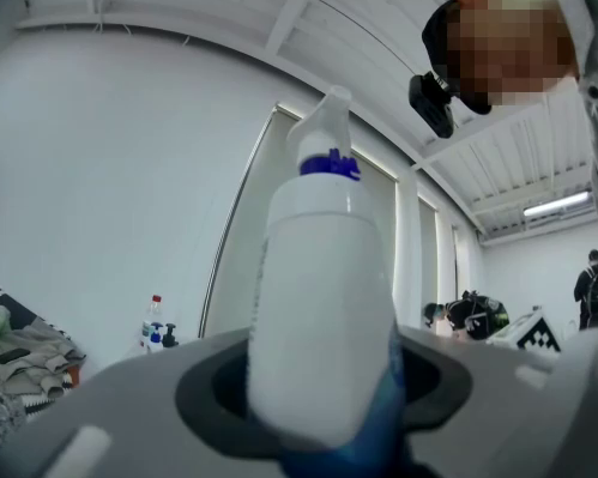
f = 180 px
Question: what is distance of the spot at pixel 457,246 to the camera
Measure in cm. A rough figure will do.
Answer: Roughly 245 centimetres

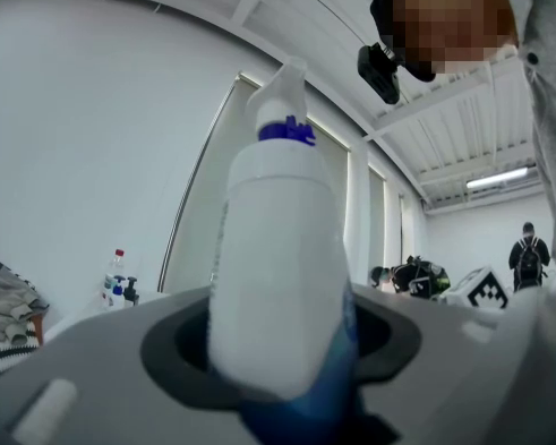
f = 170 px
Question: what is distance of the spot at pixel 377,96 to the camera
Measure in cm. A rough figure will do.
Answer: Roughly 143 centimetres

